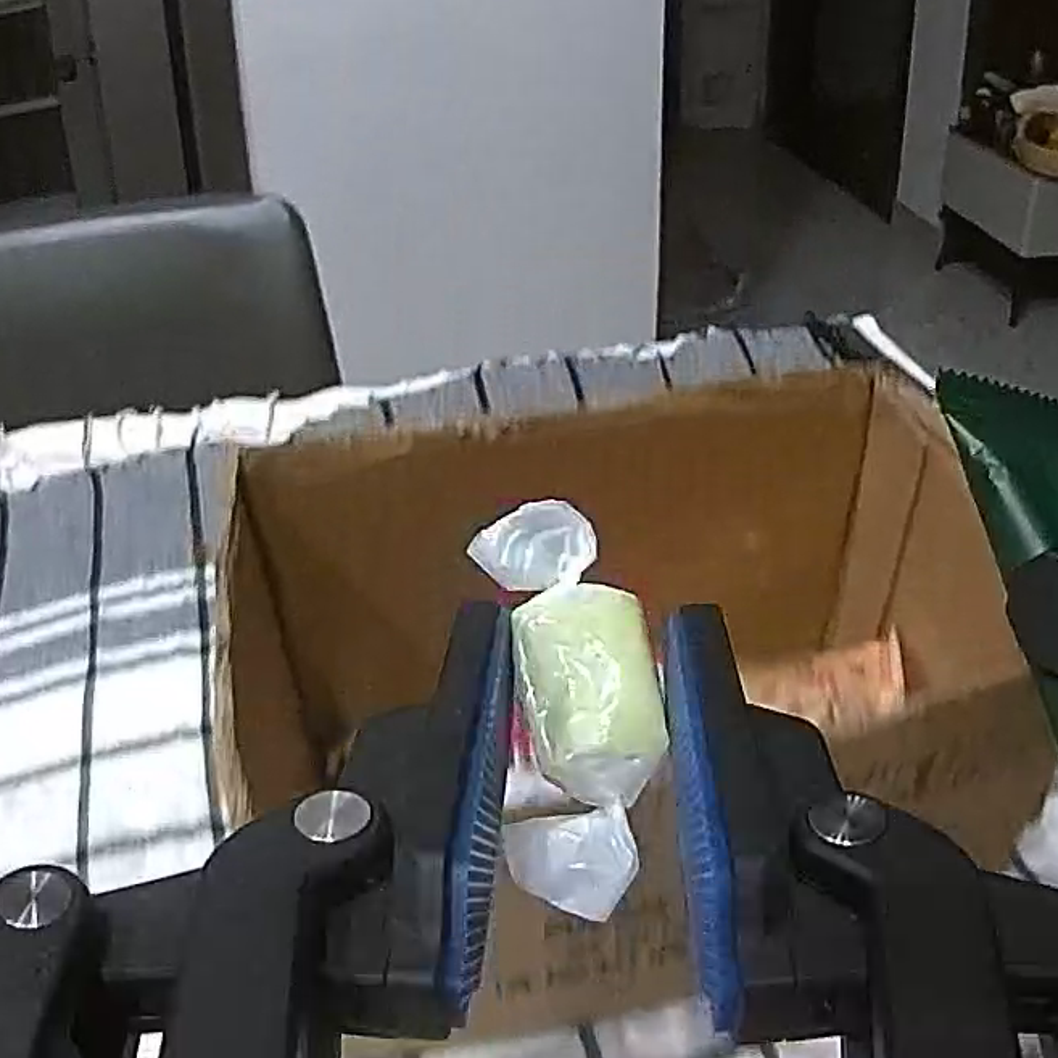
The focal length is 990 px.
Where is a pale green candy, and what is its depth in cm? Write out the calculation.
Position in the image: (585, 656)
Edge pixels: (565, 584), (613, 802)
Size in pixels = √((613 − 565)² + (802 − 584)²) = 223 px
Real size ≈ 2.8 cm
Depth = focal length × real size ÷ size in pixels = 990 × 2.8 ÷ 223 = 12.4 cm
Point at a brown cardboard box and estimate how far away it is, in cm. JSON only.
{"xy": [809, 504], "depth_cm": 37.2}
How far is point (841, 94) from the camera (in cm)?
302.2
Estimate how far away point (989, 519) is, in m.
0.16
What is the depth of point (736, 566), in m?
0.38
